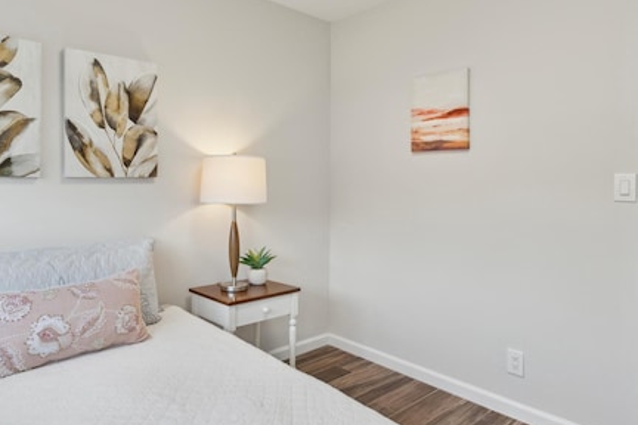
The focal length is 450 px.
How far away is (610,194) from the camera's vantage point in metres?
2.25

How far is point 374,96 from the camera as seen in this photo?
317 centimetres

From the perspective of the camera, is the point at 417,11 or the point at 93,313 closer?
the point at 93,313

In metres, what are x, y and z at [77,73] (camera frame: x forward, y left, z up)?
(2.08, 1.19, 0.69)

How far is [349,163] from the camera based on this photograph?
3.35 m

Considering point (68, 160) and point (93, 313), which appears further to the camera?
point (68, 160)

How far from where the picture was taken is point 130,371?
1.58m

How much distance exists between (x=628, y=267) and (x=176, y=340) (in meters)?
2.05

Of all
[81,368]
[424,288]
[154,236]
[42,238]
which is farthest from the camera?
[424,288]

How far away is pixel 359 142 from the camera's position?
10.8 ft

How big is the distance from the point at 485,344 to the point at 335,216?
131cm

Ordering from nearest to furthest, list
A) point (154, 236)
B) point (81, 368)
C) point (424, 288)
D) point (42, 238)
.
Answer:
point (81, 368), point (42, 238), point (154, 236), point (424, 288)

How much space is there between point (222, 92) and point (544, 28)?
1793 mm

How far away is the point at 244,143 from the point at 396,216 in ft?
3.67

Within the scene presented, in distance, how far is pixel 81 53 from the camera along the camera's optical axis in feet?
6.84

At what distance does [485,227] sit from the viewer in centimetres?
269

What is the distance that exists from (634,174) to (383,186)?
138cm

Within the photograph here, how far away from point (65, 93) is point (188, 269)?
46.5 inches

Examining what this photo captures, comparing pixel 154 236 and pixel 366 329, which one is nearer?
pixel 154 236

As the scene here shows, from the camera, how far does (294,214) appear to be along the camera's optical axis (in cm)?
324

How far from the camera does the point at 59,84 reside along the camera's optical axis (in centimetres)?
206

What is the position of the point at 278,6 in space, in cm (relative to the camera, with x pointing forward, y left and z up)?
(304, 29, 142)

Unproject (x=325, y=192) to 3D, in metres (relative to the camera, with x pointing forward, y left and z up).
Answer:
(3.47, -0.04, 0.16)
